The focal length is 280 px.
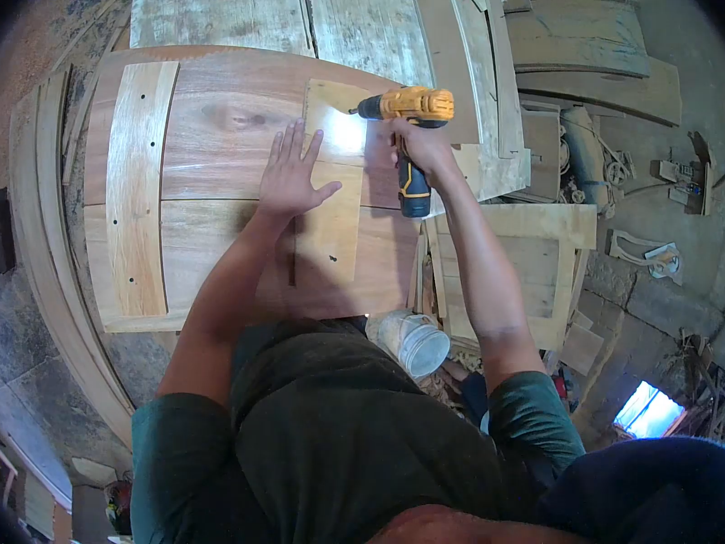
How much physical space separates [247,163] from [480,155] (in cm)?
62.6

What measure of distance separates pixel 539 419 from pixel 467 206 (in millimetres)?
284

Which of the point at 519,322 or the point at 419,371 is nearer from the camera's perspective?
the point at 519,322

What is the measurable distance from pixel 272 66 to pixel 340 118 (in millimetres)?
171

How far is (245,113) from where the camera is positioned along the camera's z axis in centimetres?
39.8

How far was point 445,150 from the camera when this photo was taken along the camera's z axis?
0.35m

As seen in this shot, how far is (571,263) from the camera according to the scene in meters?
1.22

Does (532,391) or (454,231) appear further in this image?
(454,231)

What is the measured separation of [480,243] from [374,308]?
394mm

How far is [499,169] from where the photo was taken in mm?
768

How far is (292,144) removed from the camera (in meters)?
0.44

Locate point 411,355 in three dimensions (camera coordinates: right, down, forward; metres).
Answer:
(0.291, 0.498, 1.608)

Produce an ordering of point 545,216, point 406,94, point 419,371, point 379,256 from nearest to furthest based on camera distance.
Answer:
point 406,94 < point 379,256 < point 545,216 < point 419,371

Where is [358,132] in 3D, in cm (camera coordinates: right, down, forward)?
(-0.7, -27.2, 49.7)

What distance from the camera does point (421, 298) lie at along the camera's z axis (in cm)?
185.5

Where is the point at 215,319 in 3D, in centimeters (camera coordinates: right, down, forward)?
(-17.8, 5.7, 30.3)

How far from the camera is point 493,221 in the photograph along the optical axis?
1.38 metres

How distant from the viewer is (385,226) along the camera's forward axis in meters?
0.62

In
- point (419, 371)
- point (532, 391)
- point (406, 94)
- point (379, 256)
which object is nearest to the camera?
point (532, 391)

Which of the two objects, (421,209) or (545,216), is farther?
(545,216)

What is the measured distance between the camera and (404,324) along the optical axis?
5.596 feet

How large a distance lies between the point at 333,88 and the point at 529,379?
559 mm

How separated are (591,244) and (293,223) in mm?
1465
